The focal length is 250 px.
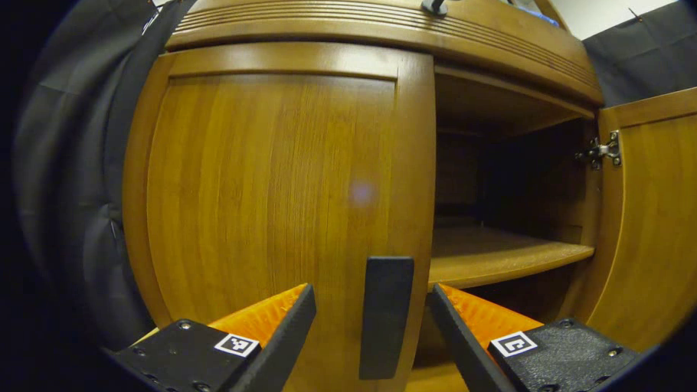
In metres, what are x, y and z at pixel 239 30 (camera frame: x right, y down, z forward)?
(-0.103, -0.158, 0.152)

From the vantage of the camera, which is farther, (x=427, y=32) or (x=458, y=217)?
(x=458, y=217)

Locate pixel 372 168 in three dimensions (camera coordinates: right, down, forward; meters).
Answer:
(0.017, -0.022, 0.172)

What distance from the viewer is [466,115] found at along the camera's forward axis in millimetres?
324

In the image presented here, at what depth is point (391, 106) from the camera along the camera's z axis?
0.167 meters

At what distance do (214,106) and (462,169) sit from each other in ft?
1.616

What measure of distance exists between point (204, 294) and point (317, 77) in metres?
0.219

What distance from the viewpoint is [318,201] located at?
0.561 ft

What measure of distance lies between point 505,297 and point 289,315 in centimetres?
48.6

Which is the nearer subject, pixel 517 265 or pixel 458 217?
pixel 517 265

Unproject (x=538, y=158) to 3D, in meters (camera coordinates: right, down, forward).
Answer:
(0.317, -0.063, 0.318)

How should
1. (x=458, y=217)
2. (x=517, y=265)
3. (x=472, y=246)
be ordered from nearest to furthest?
(x=517, y=265) < (x=472, y=246) < (x=458, y=217)

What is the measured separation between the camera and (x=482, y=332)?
85 mm

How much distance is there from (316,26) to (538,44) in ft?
0.818

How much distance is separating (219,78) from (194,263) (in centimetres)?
16.9

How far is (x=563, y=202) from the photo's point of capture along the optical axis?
26.4 cm

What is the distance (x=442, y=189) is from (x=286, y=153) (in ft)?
1.360

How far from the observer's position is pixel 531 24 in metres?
0.163

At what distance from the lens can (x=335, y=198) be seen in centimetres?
17.2

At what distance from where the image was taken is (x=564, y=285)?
0.242m

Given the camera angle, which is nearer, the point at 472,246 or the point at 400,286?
the point at 400,286

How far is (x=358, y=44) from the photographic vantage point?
0.161 metres

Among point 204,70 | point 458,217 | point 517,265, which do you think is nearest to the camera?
point 204,70
